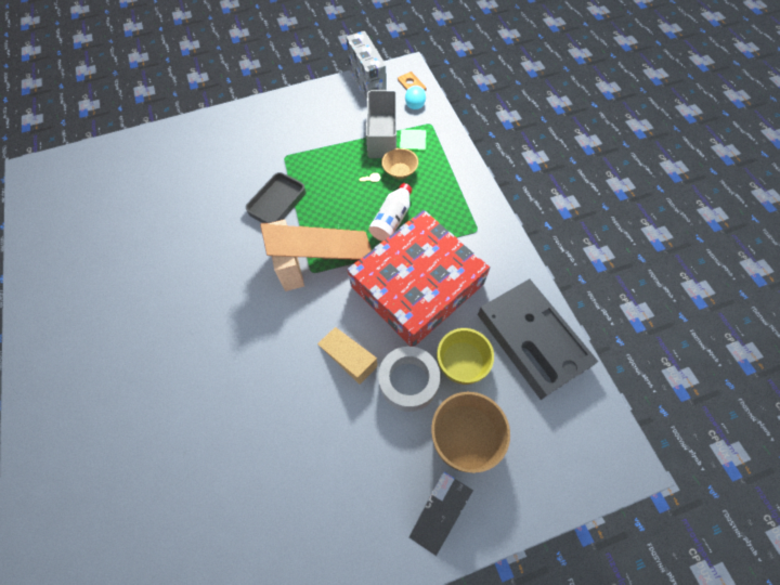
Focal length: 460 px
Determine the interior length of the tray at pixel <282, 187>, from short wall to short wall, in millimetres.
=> 125 millimeters
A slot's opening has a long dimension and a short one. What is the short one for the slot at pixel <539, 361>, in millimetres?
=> 28 millimeters
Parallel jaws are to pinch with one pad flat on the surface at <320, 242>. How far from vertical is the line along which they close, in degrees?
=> 31 degrees
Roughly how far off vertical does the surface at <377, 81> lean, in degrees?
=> 0 degrees
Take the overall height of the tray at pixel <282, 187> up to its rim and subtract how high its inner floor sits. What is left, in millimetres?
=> 18 millimeters
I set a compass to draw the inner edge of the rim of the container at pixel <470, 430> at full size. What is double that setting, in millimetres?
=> 127 millimeters
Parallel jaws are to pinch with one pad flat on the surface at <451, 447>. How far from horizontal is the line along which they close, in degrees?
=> 90 degrees
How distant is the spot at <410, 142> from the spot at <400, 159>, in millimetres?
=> 66 millimeters
